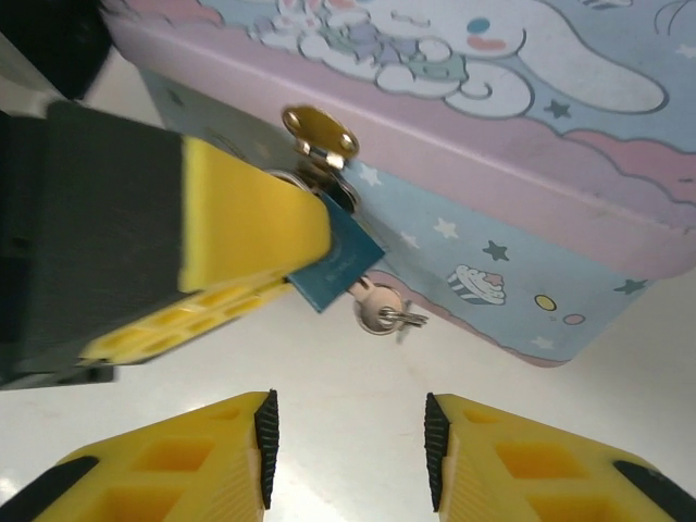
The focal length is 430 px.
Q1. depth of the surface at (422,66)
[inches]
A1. Roughly 4 inches

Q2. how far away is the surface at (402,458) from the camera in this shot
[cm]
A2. Roughly 20 centimetres

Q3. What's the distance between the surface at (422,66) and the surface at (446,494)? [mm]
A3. Roughly 89 millimetres

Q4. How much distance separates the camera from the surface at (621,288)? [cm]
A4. Roughly 9 centimetres

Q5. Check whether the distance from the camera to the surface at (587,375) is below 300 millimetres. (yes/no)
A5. Yes

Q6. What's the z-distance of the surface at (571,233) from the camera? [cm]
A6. Roughly 9 centimetres

